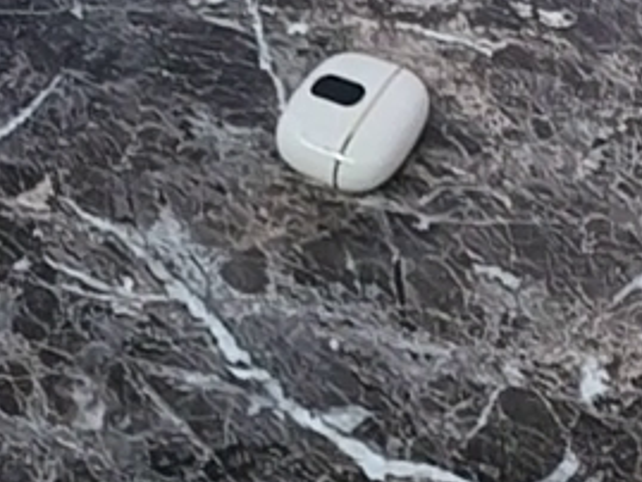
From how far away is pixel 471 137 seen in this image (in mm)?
293

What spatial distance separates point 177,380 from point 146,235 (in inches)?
2.20

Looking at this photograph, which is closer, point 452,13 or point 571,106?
point 571,106

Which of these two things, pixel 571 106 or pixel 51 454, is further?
pixel 571 106

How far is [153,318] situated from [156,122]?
0.276ft

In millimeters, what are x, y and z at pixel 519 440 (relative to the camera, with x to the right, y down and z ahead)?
(57, 58, 229)

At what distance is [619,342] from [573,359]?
1.6 cm

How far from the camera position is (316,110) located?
27.2cm

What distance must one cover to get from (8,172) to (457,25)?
0.619 ft

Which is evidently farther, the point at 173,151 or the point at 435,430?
the point at 173,151

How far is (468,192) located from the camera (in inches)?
11.01

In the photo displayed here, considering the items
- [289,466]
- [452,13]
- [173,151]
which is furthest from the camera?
[452,13]

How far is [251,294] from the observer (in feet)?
0.853

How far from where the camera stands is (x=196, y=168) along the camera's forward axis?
0.950 ft

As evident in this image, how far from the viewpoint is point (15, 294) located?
26.1 centimetres

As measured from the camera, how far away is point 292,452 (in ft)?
0.755

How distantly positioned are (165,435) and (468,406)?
89mm

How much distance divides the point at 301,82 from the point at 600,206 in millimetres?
113

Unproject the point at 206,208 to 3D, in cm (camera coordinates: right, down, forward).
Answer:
(-3.9, -1.1, 27.9)

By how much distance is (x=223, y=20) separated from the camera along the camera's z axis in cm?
33.3

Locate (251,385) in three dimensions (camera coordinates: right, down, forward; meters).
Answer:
(-0.020, 0.043, 0.242)

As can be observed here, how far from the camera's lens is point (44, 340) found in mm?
252

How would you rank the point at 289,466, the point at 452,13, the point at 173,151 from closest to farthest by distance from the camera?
the point at 289,466 → the point at 173,151 → the point at 452,13
